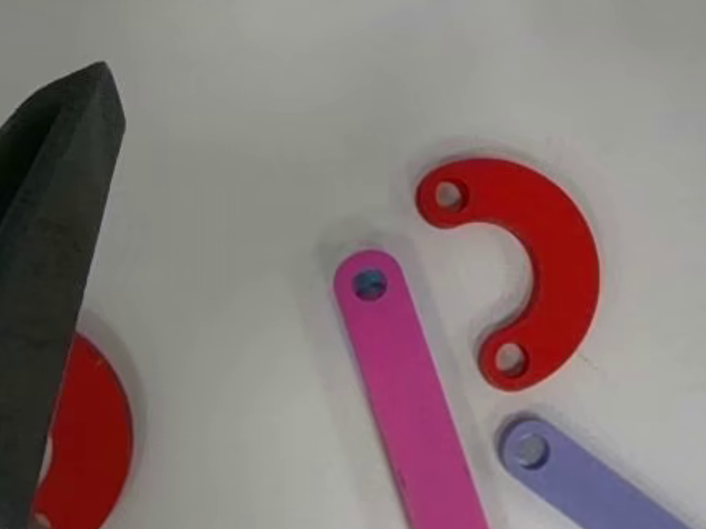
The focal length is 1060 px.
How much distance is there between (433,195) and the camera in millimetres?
307

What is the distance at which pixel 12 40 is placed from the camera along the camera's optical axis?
30.6 centimetres

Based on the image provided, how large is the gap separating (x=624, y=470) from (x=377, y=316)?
0.286 feet

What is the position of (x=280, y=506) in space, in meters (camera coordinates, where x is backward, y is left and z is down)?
(-0.306, 0.019, 0.066)

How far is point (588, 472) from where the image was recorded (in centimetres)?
30.7

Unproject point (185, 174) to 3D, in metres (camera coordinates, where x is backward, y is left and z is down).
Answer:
(-0.307, 0.047, -0.026)

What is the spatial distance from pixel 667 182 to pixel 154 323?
0.513ft

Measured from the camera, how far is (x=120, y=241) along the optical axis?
0.305m

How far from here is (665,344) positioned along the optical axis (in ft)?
1.032

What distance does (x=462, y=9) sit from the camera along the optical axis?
12.35 inches

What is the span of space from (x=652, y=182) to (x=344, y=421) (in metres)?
0.116

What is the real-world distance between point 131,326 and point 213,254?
0.030 m

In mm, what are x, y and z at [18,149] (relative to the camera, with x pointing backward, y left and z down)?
(-110, 33, -12)

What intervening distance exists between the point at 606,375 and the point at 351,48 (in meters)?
0.123

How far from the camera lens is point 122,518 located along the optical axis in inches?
11.93

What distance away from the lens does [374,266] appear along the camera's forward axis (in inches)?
11.81

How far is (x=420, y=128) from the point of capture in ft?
1.022
